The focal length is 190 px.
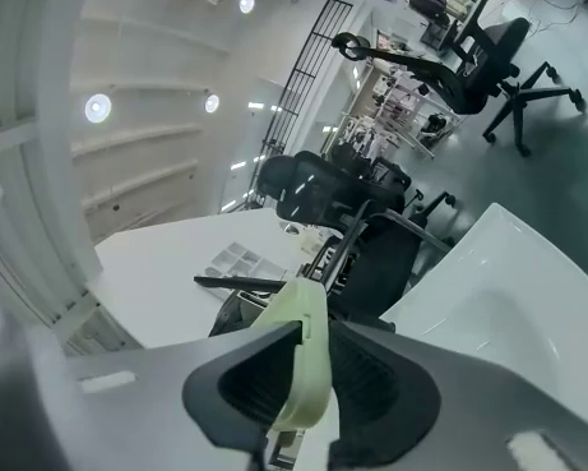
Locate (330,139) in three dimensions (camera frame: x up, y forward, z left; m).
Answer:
(3.111, 5.706, -1.156)

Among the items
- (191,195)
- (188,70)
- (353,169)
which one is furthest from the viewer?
(191,195)

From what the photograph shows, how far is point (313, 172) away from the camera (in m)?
0.90

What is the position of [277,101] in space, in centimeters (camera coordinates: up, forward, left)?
(396.6, 499.3, 57.7)

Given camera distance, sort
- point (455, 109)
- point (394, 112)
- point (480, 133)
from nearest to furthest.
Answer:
point (455, 109), point (480, 133), point (394, 112)

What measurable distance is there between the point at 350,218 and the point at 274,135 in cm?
569.1

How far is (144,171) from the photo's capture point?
4.82 meters

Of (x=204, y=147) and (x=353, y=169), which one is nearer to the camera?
(x=353, y=169)

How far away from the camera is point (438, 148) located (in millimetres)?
1493

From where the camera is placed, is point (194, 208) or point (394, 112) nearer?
point (394, 112)

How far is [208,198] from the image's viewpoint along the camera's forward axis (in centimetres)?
713.9

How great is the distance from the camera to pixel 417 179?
168.3cm

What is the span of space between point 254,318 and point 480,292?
4.644 ft

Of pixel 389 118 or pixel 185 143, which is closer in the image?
pixel 389 118

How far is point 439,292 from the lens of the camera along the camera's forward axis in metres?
0.30

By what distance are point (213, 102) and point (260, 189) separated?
16.398ft

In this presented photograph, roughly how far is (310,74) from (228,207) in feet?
17.52

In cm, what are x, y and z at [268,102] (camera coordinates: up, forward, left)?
(394.9, 503.6, 84.8)

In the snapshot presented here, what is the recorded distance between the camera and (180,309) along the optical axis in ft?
7.40

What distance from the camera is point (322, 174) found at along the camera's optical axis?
2.938 ft

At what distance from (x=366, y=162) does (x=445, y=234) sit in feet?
7.74

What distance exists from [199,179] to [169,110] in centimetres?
271.3

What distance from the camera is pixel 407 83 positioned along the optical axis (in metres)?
1.29
